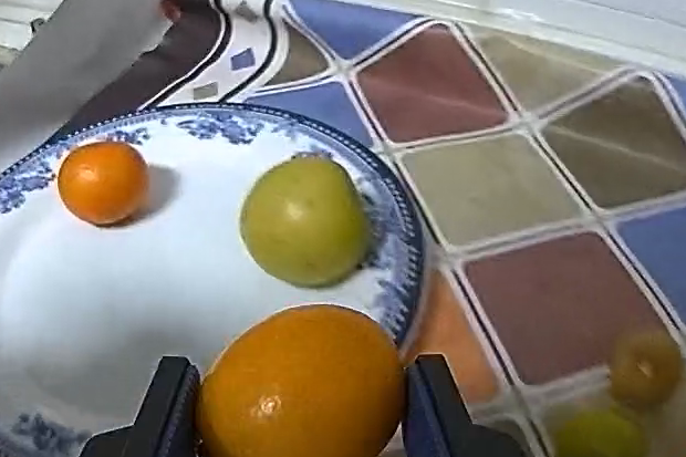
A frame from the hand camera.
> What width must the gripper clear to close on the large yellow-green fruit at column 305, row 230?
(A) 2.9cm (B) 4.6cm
(B) 4.6cm
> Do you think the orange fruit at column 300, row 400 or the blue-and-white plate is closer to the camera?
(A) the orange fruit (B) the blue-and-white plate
(A) the orange fruit
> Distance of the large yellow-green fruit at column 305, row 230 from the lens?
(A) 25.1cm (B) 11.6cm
(A) 25.1cm
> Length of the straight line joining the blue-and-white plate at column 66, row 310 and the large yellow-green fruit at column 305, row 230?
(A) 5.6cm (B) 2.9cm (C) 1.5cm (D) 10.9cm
(D) 10.9cm
